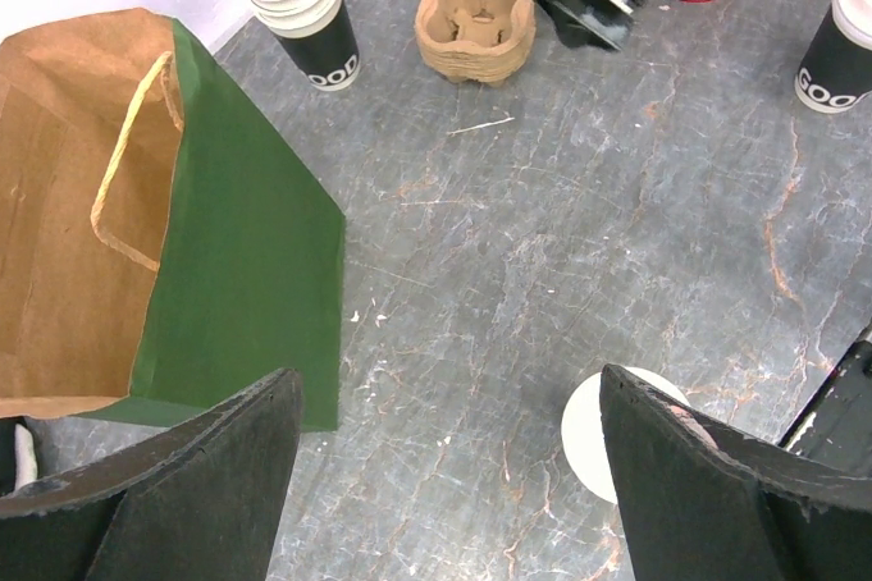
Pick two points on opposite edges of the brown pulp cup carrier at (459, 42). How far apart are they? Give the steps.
Real size ≈ 10.6 cm
Opposite edges: (418, 42), (532, 42)
Apparent size = 532 − 418 = 114 px
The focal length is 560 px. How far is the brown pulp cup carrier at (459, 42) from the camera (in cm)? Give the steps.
Distance = focal length × real size ÷ apparent size = 560 × 10.6 ÷ 114 = 52.1 cm
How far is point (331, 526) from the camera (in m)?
0.48
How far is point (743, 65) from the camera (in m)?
0.55
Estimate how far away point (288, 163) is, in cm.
41.7
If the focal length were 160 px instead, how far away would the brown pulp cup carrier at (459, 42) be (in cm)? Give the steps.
Distance = focal length × real size ÷ apparent size = 160 × 10.6 ÷ 114 = 14.9 cm
